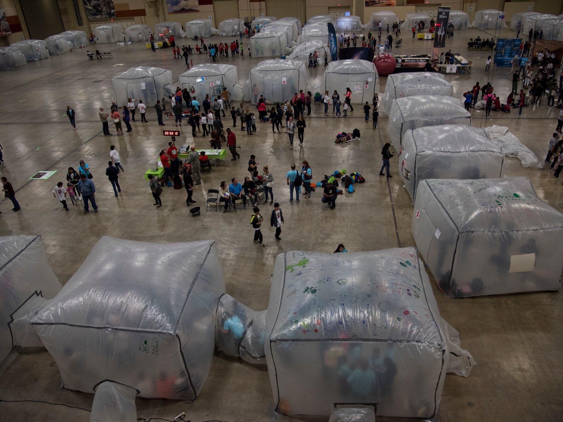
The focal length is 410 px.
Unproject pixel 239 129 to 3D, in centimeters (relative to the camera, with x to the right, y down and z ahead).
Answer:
(-192, -375, 1916)

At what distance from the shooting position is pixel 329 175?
559 inches

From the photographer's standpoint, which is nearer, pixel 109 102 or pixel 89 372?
pixel 89 372

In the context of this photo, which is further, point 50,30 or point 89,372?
point 50,30

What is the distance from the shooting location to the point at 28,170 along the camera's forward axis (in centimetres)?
1624

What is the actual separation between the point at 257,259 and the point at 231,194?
8.93 feet

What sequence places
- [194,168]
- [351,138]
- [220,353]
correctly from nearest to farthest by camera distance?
[220,353] < [194,168] < [351,138]

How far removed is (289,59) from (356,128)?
6.68 metres

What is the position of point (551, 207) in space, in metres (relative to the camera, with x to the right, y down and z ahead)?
(5.45, -0.07, 8.32)

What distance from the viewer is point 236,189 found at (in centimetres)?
1225

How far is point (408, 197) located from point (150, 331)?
9123 millimetres

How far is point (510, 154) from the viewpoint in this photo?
15135 millimetres

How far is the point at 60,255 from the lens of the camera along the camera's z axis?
36.1ft

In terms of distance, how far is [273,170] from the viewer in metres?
15.0

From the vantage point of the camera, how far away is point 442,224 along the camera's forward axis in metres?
8.69

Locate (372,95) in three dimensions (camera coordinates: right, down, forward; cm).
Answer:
(471, -598, 2147)

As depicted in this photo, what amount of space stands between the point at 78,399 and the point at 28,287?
8.14ft

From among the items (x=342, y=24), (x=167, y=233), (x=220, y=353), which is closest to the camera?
(x=220, y=353)

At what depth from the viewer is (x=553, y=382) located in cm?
686

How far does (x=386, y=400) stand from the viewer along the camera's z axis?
20.0 ft

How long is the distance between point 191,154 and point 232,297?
7.65 meters

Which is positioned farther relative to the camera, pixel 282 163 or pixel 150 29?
pixel 150 29

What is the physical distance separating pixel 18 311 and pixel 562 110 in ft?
63.4
